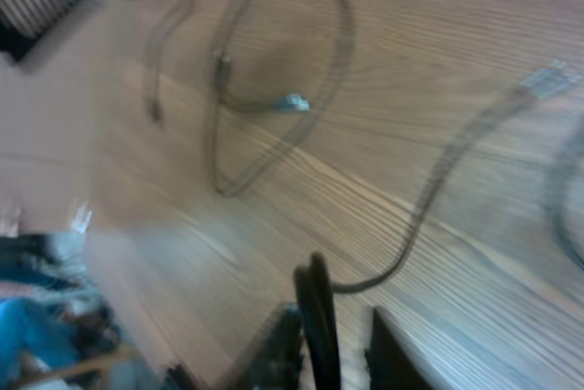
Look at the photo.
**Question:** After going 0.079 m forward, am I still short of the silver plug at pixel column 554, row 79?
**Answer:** Yes

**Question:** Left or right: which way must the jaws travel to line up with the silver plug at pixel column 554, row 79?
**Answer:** Right for the silver plug at pixel column 554, row 79.

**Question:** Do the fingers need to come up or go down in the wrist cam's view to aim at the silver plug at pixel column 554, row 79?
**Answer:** Go up.

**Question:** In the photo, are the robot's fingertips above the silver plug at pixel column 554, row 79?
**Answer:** No.

